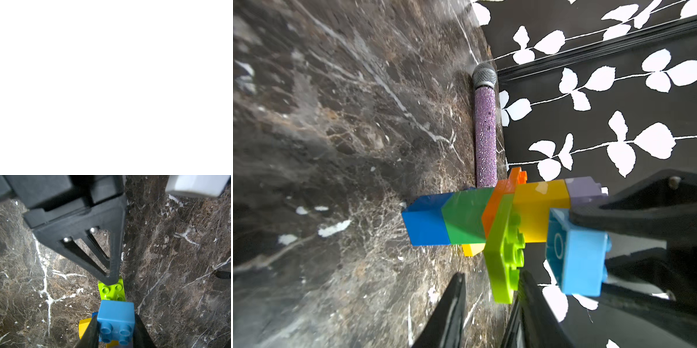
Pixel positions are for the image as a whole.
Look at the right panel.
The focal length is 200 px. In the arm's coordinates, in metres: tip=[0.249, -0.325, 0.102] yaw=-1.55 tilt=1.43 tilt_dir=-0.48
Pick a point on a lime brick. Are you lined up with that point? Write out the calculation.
Lime brick: pixel (503, 253)
Going straight down, the gripper lands at: (347, 284)
Offset right in the image ≈ 0.007 m
Offset up in the image ≈ 0.012 m
Image right, in the arm's axes = (cos(yaw), sin(yaw)) = (cos(-1.55), sin(-1.55)) = (0.021, -1.000)
Image up, in the arm's axes = (-sin(yaw), cos(yaw)) = (1.000, 0.021)
Move = offset right * image right + offset up * image up = 0.007 * (0.021, -1.000) + 0.012 * (1.000, 0.021) = (0.012, -0.007) m
New position = tip + move = (0.249, -0.325) + (0.012, -0.007) = (0.261, -0.332) m
Length of the move = sqrt(0.012^2 + (-0.007)^2) = 0.014 m
Lined up (within 0.02 m)? 0.014 < 0.02, so yes
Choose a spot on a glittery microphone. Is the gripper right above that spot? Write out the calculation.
Glittery microphone: pixel (486, 135)
Going straight down, the gripper lands at: (347, 284)
Offset right in the image ≈ 0.150 m
Offset up in the image ≈ 0.232 m
Image right, in the arm's axes = (cos(yaw), sin(yaw)) = (cos(-1.55), sin(-1.55)) = (0.021, -1.000)
Image up, in the arm's axes = (-sin(yaw), cos(yaw)) = (1.000, 0.021)
Move = offset right * image right + offset up * image up = 0.150 * (0.021, -1.000) + 0.232 * (1.000, 0.021) = (0.235, -0.145) m
New position = tip + move = (0.249, -0.325) + (0.235, -0.145) = (0.484, -0.470) m
Length of the move = sqrt(0.235^2 + (-0.145)^2) = 0.276 m
Lined up (within 0.02 m)? 0.276 >= 0.02, so no
